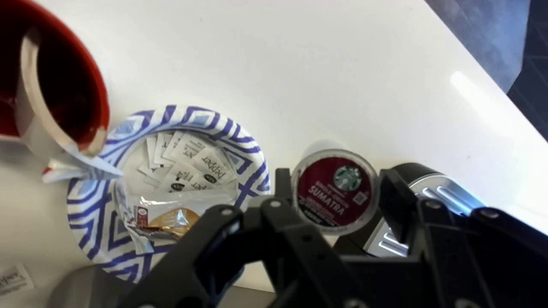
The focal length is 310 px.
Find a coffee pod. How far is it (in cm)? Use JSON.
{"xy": [333, 196], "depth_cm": 15.6}
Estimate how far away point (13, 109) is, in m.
0.192
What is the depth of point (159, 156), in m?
0.253
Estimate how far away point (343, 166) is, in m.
0.155
